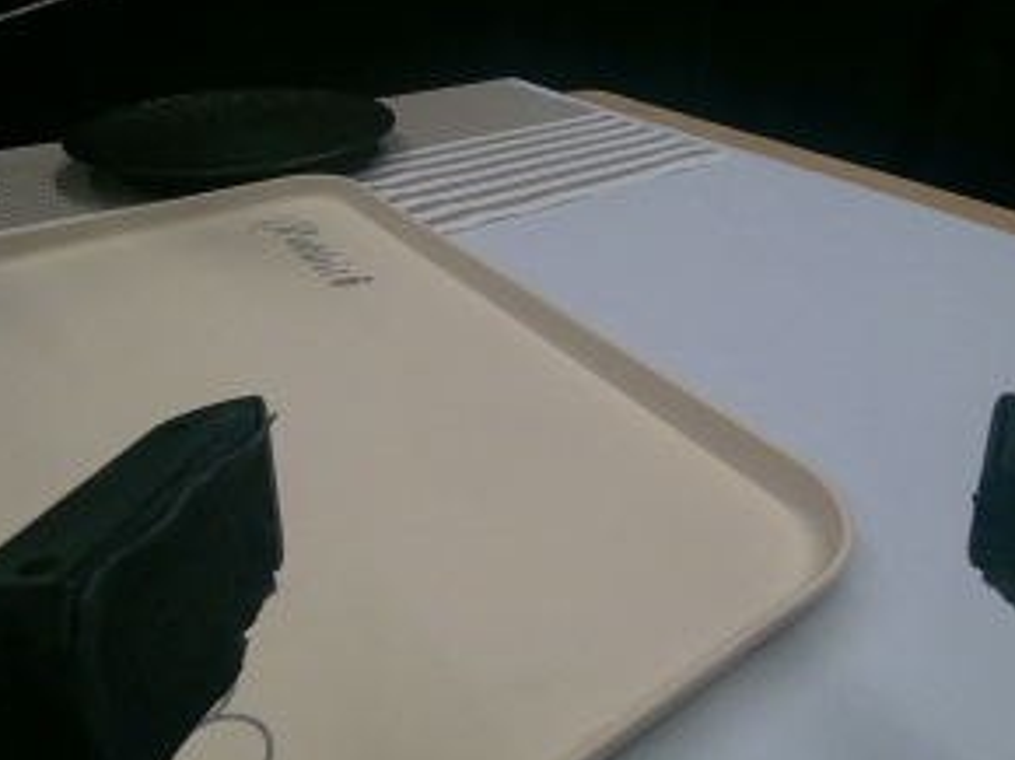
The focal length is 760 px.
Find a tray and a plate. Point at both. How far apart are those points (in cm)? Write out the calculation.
Tray: pixel (558, 541), depth ~ 22.0 cm
Plate: pixel (187, 141), depth ~ 52.9 cm
Difference in the image plane ~ 33.3 cm
Depth difference = 52.9 - 22.0 = 30.9 cm
Straight-line distance = sqrt(difference in the image plane**2 + depth difference**2) = sqrt(33.3**2 + 30.9**2) = 45.4 cm
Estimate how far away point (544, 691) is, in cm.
17.9
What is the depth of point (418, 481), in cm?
24.0
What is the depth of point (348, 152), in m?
0.488
